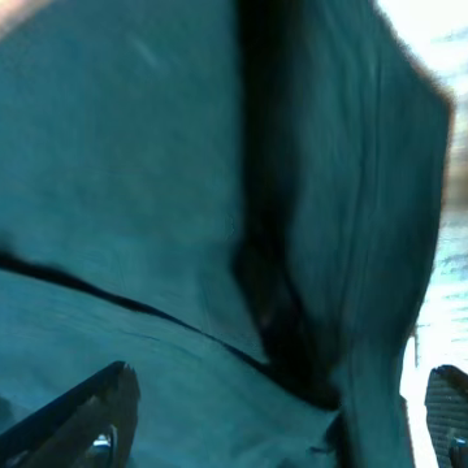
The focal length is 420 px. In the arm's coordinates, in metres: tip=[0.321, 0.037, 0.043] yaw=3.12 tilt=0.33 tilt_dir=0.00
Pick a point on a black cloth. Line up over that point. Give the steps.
Black cloth: at (156, 200)
Going straight down, the gripper lands at: (334, 272)
Offset right in the image ≈ -0.063 m
Offset up in the image ≈ 0.019 m
Image right, in the arm's axes = (cos(yaw), sin(yaw)) = (cos(3.12), sin(3.12)) = (-1.000, 0.022)
Image up, in the arm's axes = (-sin(yaw), cos(yaw)) = (-0.022, -1.000)
Move = offset right × image right + offset up × image up = -0.063 × (-1.000, 0.022) + 0.019 × (-0.022, -1.000) = (0.063, -0.020) m
Target = tip + move = (0.321, 0.037) + (0.063, -0.020) = (0.384, 0.017) m
Distance to move = √(0.063² + (-0.020)²) = 0.066 m
Lined up before moving (within 0.02 m)? 0.066 ≥ 0.02, so no
